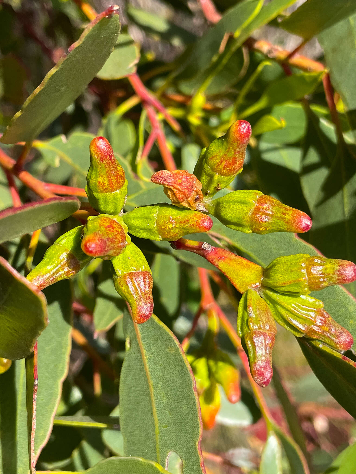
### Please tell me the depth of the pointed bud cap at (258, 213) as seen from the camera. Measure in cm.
Estimated at 11.7 cm.

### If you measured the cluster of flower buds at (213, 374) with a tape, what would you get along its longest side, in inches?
1.4 in end to end.

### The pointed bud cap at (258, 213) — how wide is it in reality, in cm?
I'd estimate 0.9 cm.

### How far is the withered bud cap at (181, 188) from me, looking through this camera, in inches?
Looks like 4.6 in.

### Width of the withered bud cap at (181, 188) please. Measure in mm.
About 7 mm, judging by the image.

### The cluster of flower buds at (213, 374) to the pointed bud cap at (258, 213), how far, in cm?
Best guess: 6.9 cm.

